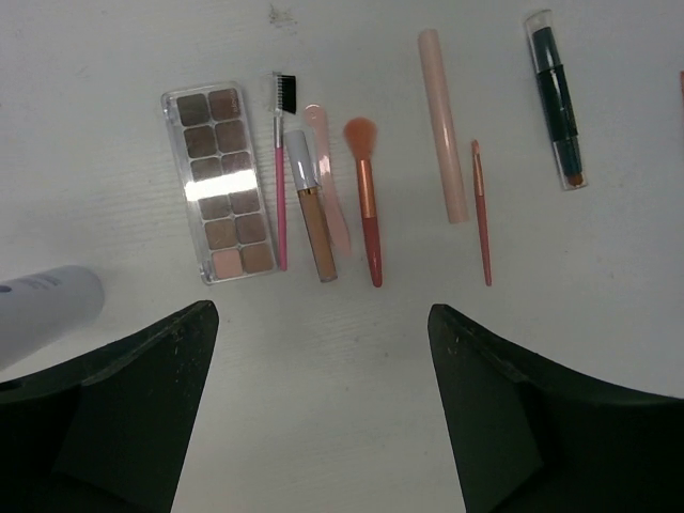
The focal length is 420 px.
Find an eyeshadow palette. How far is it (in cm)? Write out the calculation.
Location: (207, 125)
Opposite edges: (199, 86), (238, 277)
Apparent span = sqrt((238 - 199)^2 + (277 - 86)^2) = 195 px
Physical span: about 13.0 cm
Depth = focal length * physical span / apparent span = 420 * 13.0 / 195 = 28.0 cm
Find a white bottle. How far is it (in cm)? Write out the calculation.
Location: (48, 304)
Opposite edges: (23, 277), (57, 338)
Apparent span = sqrt((57 - 23)^2 + (338 - 277)^2) = 70 px
Physical span: about 3.9 cm
Depth = focal length * physical span / apparent span = 420 * 3.9 / 70 = 23.4 cm
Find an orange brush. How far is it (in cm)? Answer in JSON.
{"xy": [359, 130], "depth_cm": 28.5}
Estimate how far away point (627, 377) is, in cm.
33.3
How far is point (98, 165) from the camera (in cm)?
28.0
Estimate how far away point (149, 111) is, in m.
0.28
